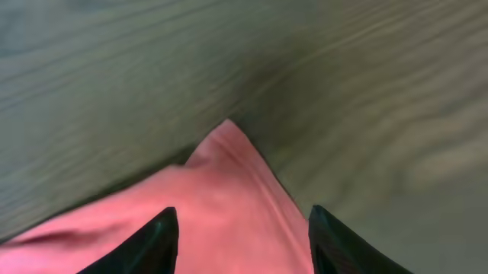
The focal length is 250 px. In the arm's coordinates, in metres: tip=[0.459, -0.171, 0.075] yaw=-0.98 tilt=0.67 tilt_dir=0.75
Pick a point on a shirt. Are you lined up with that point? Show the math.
Shirt: at (225, 171)
Going straight down, the gripper lands at: (255, 211)
Offset right in the image ≈ -0.021 m
Offset up in the image ≈ 0.028 m
Image right, in the arm's axes = (cos(yaw), sin(yaw)) = (cos(-0.98), sin(-0.98)) = (0.557, -0.830)
Image up, in the arm's axes = (-sin(yaw), cos(yaw)) = (0.830, 0.557)
Move = offset right × image right + offset up × image up = -0.021 × (0.557, -0.830) + 0.028 × (0.830, 0.557) = (0.012, 0.033) m
New position = tip + move = (0.459, -0.171) + (0.012, 0.033) = (0.471, -0.138) m
Distance to move = √(0.012² + 0.033²) = 0.035 m
Lined up (within 0.02 m)? 0.035 ≥ 0.02, so no
